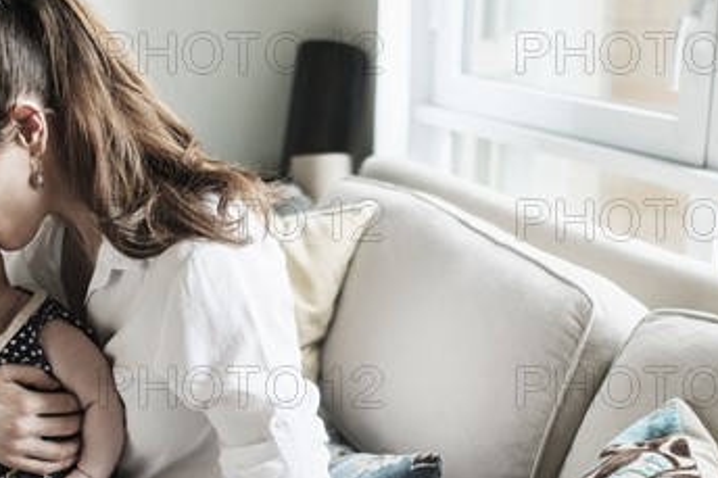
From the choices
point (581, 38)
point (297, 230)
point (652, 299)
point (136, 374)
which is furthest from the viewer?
point (581, 38)

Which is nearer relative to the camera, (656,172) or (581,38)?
(656,172)

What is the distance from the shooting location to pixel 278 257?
1.38 meters

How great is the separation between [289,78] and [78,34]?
174 cm

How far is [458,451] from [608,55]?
1188mm

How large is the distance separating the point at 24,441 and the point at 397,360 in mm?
596

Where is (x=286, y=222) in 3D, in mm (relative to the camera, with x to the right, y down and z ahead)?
(-121, -28, 2026)

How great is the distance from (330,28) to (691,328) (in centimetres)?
183

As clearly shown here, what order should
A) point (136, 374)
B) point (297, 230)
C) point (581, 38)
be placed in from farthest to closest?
point (581, 38)
point (297, 230)
point (136, 374)

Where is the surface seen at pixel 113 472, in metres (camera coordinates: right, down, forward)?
(-0.29, 0.28, 1.41)

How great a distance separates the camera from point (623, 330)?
4.98 ft

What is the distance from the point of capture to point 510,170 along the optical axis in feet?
9.18

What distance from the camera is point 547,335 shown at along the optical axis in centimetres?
152

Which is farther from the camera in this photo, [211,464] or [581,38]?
[581,38]

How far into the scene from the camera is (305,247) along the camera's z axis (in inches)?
78.5

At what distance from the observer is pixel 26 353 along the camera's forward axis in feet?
4.62

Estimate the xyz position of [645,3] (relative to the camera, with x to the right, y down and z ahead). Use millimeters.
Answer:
(553, -455, 2382)

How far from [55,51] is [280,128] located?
1.75m

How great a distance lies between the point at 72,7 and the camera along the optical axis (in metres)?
1.39

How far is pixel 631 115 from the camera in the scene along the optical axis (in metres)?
2.31

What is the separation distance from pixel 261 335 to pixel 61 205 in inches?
12.3

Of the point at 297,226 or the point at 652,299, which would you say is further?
the point at 297,226

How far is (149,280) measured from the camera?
1329 mm
